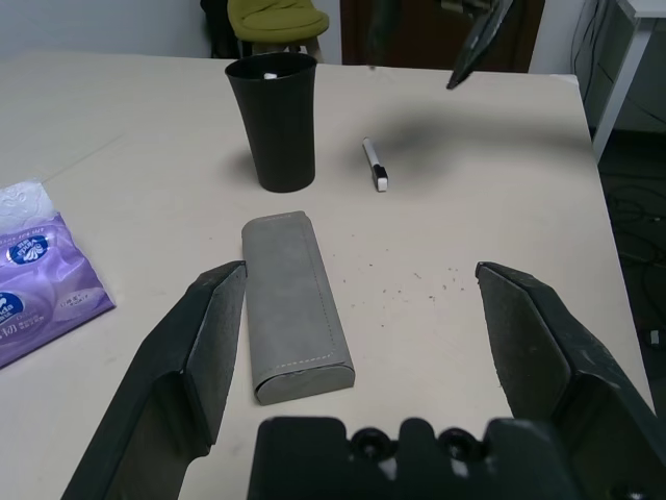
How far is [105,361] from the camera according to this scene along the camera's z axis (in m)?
0.265

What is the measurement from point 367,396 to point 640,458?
0.181 m

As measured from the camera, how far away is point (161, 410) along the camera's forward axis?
0.077 metres

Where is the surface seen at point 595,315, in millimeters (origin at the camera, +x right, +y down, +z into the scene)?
(172, 41, 266)

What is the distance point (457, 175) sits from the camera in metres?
0.414

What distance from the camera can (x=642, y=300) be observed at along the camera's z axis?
1182 millimetres

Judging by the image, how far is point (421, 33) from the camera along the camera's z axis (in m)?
1.986

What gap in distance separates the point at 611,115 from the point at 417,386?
1.480m

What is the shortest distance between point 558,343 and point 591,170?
39.6cm

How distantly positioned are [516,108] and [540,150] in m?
0.115

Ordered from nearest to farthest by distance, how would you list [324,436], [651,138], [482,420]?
[324,436]
[482,420]
[651,138]

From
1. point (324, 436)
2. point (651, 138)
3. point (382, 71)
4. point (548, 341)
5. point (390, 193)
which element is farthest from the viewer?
point (651, 138)

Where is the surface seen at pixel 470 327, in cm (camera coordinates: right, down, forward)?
(9.0, 5.0, 26.8)

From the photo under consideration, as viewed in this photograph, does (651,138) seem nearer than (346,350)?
No

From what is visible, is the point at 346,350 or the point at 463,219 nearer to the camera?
the point at 346,350

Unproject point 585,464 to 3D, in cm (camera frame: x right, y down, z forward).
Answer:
(4.7, 4.0, 7.5)

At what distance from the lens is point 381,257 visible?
1.073ft

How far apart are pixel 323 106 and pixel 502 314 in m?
0.520

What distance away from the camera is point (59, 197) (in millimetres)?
428

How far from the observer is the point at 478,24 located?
29.7 cm

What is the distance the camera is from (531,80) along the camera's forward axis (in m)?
0.596

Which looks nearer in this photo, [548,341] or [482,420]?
[548,341]
